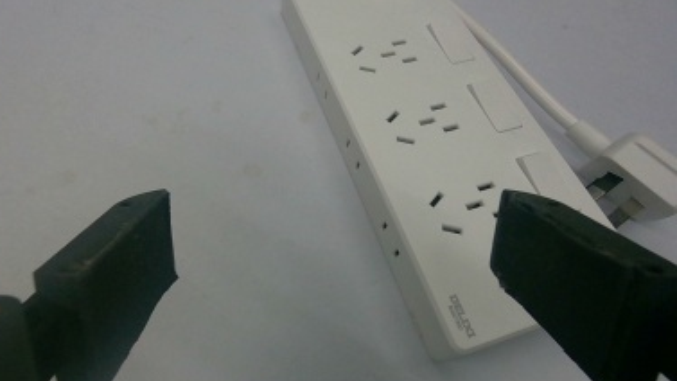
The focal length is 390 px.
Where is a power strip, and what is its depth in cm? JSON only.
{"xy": [442, 141], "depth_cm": 17.3}
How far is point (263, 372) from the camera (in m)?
0.149
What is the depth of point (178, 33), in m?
0.235
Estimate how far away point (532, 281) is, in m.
0.083
